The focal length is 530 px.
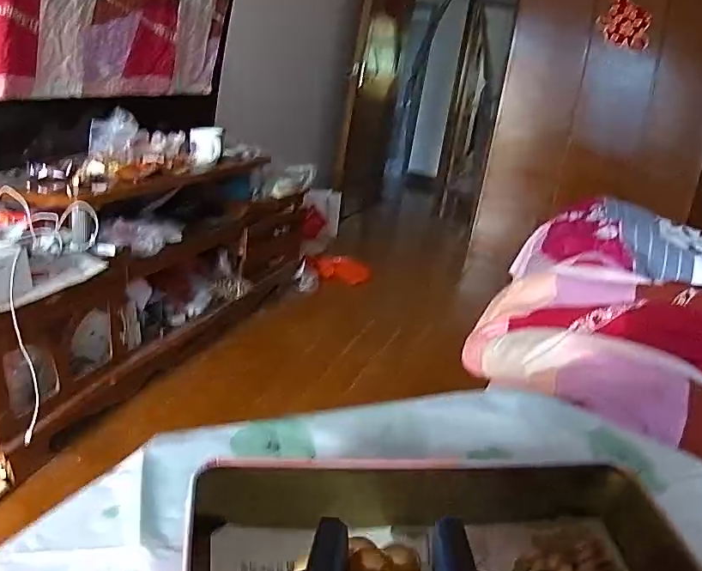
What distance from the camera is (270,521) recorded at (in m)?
0.202

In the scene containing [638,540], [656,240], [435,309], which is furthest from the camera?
[435,309]

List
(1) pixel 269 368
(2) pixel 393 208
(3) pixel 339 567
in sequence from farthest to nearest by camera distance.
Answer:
(2) pixel 393 208 > (1) pixel 269 368 > (3) pixel 339 567

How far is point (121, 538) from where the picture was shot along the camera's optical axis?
0.187 metres

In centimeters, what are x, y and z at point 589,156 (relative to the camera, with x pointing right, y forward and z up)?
(129.1, 267.8, 77.1)

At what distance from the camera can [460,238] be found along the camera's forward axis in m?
3.426

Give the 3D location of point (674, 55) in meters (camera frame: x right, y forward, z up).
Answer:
(1.704, 2.316, 1.378)

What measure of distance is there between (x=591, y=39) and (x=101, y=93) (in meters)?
2.456

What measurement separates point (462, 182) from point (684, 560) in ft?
12.863

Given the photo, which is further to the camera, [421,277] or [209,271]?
[421,277]

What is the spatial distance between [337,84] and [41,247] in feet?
7.426

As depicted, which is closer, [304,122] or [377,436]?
[377,436]

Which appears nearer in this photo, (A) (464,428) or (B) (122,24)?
(A) (464,428)

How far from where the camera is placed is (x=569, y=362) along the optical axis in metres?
0.570

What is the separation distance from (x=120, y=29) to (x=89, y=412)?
1.019 meters

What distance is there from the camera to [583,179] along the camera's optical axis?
2.726 m

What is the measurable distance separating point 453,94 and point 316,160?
1.534 m

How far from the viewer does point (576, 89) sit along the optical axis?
8.552 feet

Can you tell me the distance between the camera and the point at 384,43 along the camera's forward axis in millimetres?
3205

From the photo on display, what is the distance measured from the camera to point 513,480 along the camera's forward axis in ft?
0.709

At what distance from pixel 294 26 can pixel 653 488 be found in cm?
254.1

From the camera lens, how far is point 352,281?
2.312m

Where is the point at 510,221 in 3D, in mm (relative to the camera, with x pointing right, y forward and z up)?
(914, 2976, 393)
